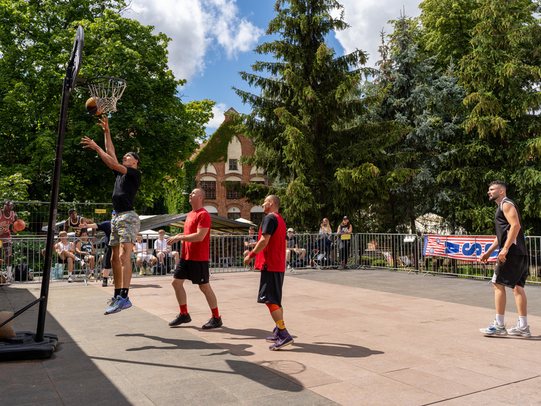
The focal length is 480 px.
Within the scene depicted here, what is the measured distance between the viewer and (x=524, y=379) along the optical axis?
4.23 meters

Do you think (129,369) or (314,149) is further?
(314,149)

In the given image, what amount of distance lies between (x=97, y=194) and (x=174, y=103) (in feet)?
21.3

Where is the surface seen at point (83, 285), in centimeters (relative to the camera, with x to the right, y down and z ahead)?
(-467, 207, 1201)

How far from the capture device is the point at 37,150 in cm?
2261

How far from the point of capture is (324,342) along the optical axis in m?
5.67

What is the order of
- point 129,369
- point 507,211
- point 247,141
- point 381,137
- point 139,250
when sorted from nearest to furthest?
point 129,369 → point 507,211 → point 139,250 → point 381,137 → point 247,141

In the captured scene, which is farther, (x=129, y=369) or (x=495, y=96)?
(x=495, y=96)

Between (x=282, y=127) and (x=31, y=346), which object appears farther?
(x=282, y=127)

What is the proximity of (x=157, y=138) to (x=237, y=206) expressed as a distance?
2446 centimetres

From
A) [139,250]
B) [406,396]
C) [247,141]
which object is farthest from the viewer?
[247,141]

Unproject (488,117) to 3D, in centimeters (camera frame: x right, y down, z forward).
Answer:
(1000, -390, 2183)

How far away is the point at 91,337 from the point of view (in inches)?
235

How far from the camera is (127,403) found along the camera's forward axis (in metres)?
3.65

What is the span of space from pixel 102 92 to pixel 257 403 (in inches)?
209

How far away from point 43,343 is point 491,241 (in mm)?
10812

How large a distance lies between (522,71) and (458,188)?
6093mm

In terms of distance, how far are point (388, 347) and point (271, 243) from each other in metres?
1.77

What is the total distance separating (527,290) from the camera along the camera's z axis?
35.5ft

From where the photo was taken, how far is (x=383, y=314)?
25.0ft

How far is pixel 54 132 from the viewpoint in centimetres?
2423

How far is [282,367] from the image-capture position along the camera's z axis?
15.2 ft

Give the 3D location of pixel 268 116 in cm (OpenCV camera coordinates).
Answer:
(-8, -404, 2239)
